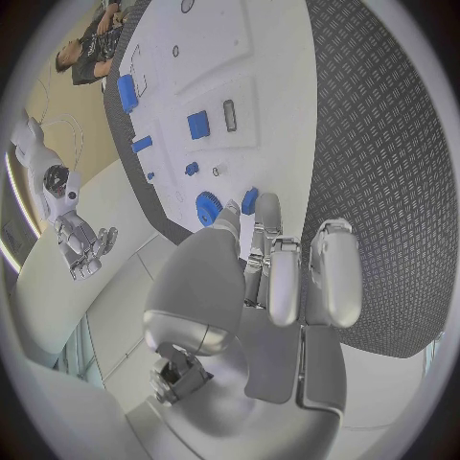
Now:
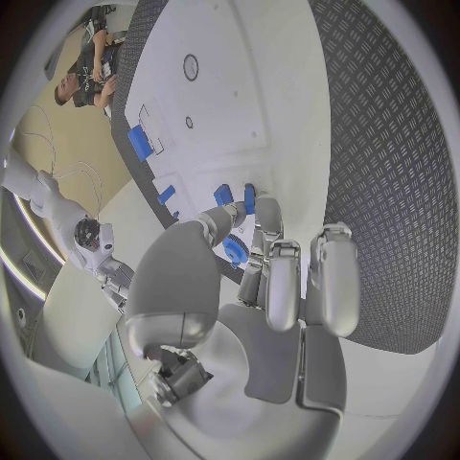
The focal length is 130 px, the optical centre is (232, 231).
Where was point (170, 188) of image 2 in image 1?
[147, 138]
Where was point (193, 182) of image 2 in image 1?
[170, 126]
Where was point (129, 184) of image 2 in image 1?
[114, 164]
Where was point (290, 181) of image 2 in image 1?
[276, 92]
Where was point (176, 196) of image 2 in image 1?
[153, 151]
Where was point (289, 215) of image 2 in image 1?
[275, 140]
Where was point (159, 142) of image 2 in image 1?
[144, 80]
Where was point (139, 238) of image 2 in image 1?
[118, 221]
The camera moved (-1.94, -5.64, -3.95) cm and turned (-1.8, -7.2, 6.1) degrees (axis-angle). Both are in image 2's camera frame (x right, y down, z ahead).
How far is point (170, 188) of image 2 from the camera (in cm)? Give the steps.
Match in image 1: (147, 138)
Lens distortion: too large to triangulate
Depth ≈ 23.7 cm
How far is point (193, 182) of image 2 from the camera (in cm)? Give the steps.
Match in image 1: (170, 126)
Lens distortion: too large to triangulate
Depth ≈ 20.5 cm
